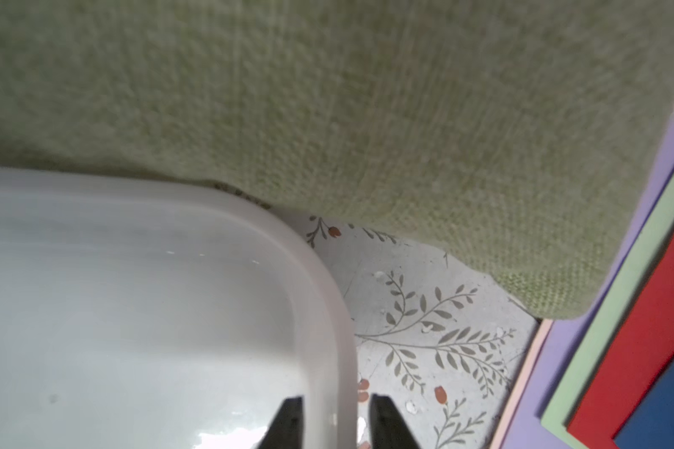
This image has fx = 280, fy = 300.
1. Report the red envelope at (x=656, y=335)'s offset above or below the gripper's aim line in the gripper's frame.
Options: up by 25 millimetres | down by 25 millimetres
down by 25 millimetres
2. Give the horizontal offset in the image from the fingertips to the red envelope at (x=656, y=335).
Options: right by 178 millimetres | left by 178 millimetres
right by 178 millimetres
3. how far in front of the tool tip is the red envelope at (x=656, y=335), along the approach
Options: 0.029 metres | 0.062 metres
0.062 metres
